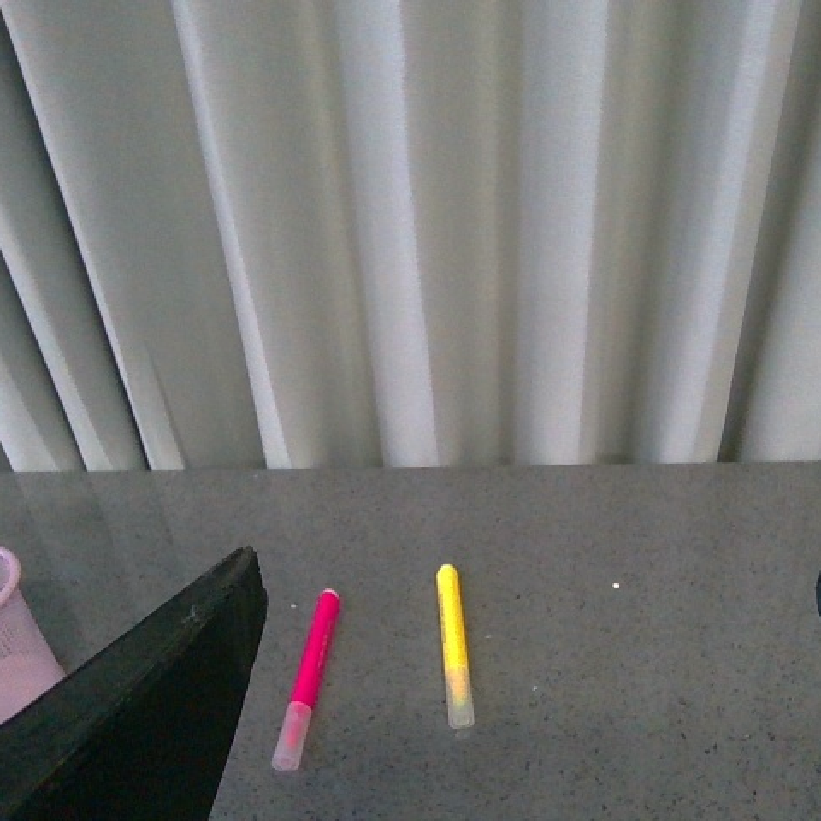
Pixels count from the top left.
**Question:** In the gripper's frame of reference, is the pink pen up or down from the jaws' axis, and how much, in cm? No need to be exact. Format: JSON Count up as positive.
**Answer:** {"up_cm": -28}

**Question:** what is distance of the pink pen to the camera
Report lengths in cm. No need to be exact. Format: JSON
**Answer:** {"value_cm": 43}

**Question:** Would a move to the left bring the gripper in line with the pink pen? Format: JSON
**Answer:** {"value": true}

